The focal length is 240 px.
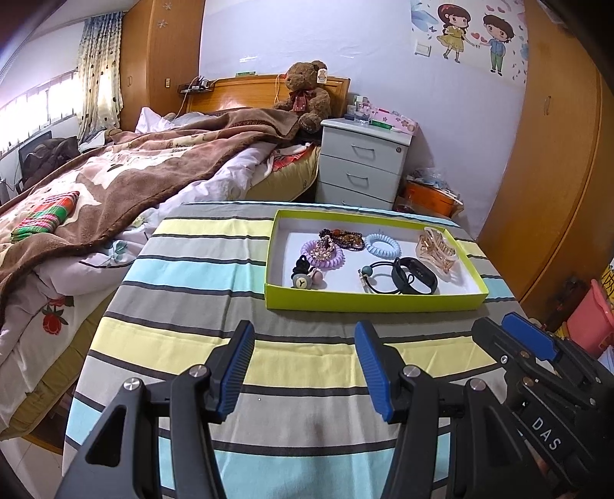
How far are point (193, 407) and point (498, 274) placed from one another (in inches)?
18.15

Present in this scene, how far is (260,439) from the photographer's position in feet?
0.456

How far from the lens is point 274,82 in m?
1.250

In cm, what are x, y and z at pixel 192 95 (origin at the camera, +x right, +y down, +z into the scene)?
(-99.5, -150.6, 153.3)

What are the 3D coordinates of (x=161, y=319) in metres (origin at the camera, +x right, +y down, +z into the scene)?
(-0.147, 0.057, 0.207)

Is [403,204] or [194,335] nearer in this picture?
[194,335]

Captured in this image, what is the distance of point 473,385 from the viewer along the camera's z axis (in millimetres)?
60

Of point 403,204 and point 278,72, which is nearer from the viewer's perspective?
point 403,204

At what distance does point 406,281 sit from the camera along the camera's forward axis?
258mm

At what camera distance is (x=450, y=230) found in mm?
409

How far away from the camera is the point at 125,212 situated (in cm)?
43.4

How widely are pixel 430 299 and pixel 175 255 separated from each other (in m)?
0.317

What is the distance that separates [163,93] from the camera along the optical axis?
1343 mm

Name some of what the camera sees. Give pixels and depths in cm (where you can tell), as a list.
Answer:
- lime-green tray [374, 301]: 22.7 cm
- pale blue coil hair tie [382, 244]
- dark beaded bracelet [343, 237]
- brown blanket [161, 168]
- teddy bear [307, 93]: 99.7 cm
- striped cloth [238, 268]: 27.5 cm

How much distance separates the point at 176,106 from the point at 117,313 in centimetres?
215.2

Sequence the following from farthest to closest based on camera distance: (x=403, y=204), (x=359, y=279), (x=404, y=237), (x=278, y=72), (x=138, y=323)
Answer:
(x=278, y=72) → (x=403, y=204) → (x=404, y=237) → (x=359, y=279) → (x=138, y=323)

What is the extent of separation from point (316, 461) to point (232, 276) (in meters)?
0.209

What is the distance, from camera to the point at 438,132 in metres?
1.055
